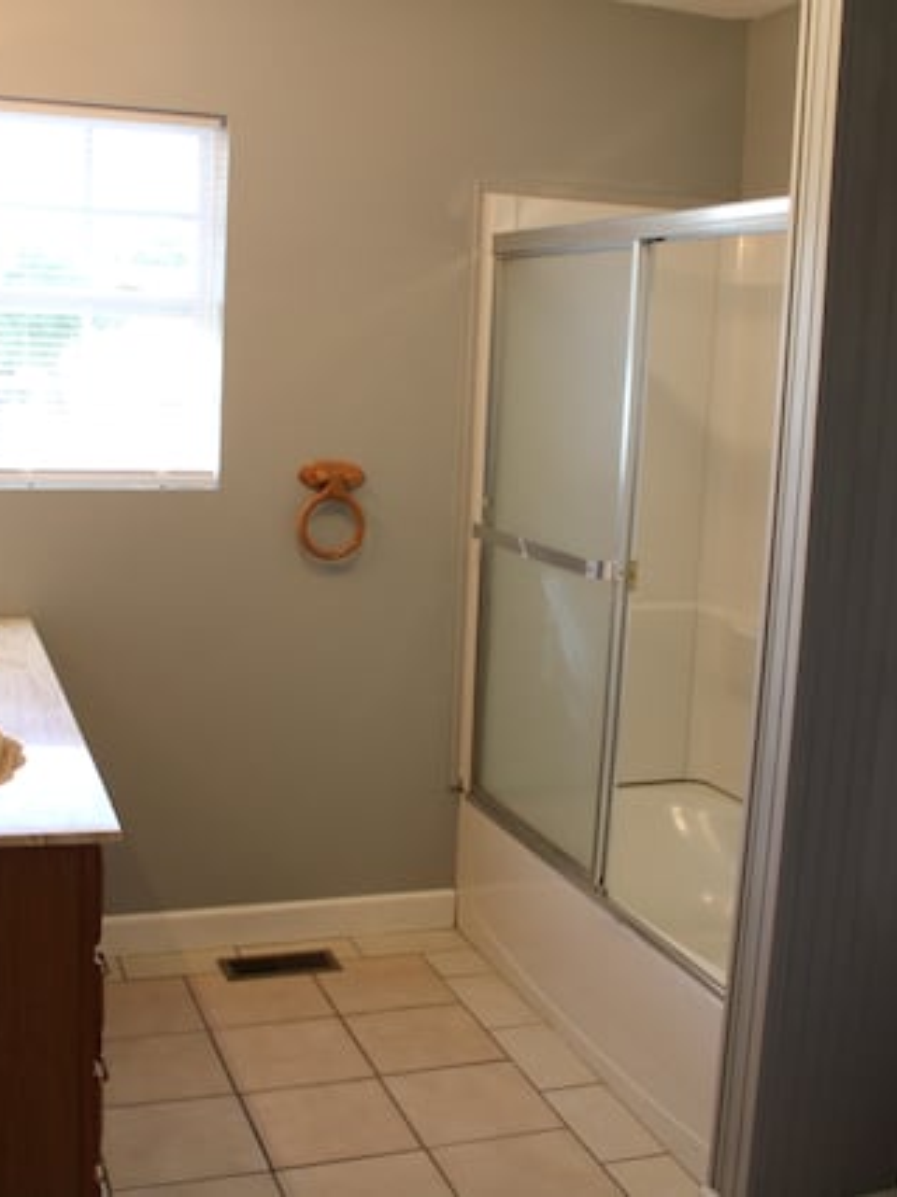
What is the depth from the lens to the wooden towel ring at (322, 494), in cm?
397.9
